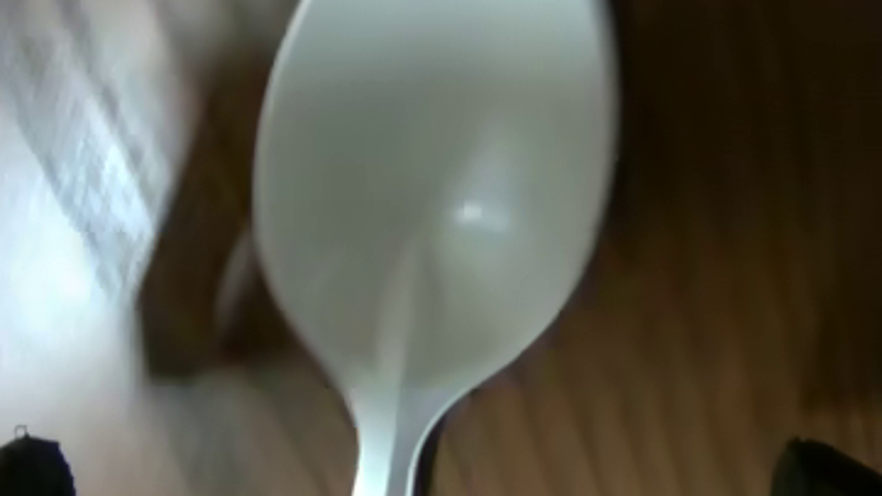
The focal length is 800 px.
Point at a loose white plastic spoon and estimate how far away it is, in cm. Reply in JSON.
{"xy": [441, 182], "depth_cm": 9.0}
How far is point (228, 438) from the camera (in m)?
0.111
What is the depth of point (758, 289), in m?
0.100
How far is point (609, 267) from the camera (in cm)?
10.0
